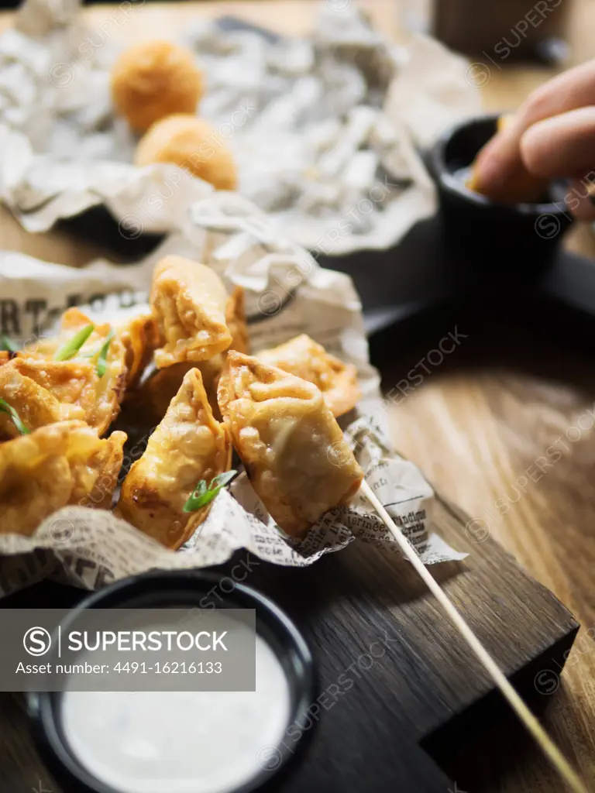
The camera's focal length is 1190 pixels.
How far does the camera sit from the fried ball at (189, 150)? Use meters. Digits only.
Answer: 0.506
Camera distance of the black bowl at (490, 213)? Use meters. Digits only.
Answer: 0.483
So which is further, the deep fried dumpling on skewer at (287, 442) or the point at (394, 201)?
Answer: point at (394, 201)
Could you estimate how far the green onion garnish at (207, 492) is from the camera? Use meters. Digits only.
Answer: 0.365
Check: the point at (137, 176) nearer than 0.27 m to camera? True or false?
Answer: False.
